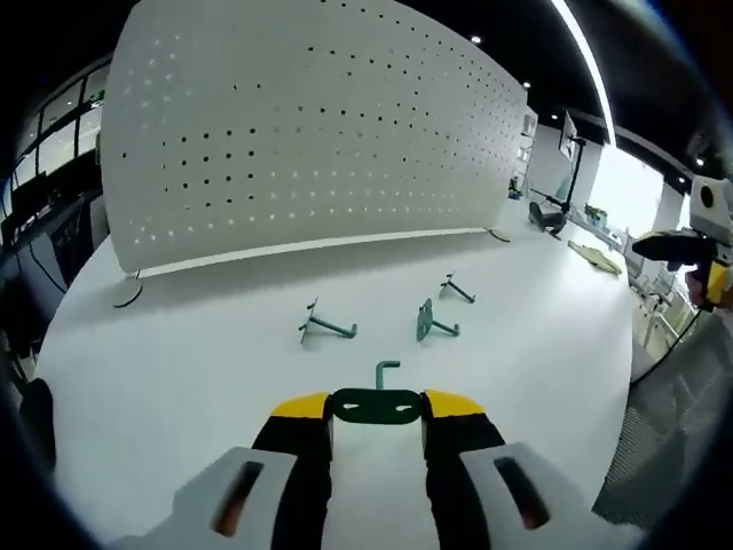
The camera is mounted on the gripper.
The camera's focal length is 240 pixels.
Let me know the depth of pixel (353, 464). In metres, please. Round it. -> 0.11 metres
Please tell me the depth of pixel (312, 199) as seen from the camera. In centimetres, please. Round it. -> 28 centimetres
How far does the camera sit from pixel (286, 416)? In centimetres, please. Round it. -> 8 centimetres
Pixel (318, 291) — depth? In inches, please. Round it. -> 10 inches
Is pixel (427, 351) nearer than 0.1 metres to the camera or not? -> no
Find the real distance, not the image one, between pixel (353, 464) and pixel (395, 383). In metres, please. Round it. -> 0.07 metres
